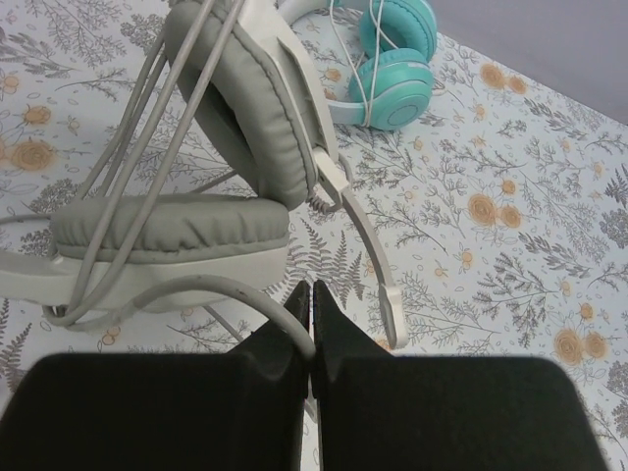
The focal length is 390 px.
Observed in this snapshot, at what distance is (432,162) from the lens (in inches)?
17.66

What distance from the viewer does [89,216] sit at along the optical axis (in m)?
0.158

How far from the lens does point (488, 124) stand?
49.2 cm

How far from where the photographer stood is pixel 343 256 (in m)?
0.384

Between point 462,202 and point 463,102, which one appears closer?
point 462,202

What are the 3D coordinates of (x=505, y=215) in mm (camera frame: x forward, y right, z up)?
(458, 229, 29)

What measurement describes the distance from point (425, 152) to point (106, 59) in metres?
0.348

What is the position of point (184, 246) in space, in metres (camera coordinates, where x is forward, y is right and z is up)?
(0.164, -0.055, -0.003)

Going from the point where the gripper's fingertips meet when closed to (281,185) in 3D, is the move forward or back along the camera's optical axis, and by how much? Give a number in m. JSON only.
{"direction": "forward", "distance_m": 0.049}

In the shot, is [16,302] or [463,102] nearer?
[16,302]

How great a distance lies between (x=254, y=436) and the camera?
0.042 meters

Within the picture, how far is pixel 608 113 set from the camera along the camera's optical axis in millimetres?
578

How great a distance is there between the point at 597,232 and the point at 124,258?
0.560 meters

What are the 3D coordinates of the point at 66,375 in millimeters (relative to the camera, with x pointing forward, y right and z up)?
(33, -21, -12)

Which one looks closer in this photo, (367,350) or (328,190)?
(367,350)

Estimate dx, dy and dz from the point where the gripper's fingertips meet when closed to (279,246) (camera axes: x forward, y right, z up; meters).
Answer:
(0.050, -0.017, 0.016)

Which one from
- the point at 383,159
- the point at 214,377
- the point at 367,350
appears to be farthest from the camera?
the point at 383,159

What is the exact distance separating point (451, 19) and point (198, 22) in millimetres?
478

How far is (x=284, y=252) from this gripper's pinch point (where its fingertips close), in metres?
0.057

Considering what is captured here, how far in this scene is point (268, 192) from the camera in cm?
20.8

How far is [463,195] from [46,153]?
423 mm

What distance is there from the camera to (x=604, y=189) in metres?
0.522

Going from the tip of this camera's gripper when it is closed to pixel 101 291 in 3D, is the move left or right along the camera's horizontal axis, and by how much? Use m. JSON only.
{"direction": "left", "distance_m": 0.086}

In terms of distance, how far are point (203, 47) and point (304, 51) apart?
4.6 cm

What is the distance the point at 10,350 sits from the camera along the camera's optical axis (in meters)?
0.285

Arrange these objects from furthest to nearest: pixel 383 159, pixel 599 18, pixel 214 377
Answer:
pixel 599 18 → pixel 383 159 → pixel 214 377

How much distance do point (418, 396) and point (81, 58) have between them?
1.451 ft
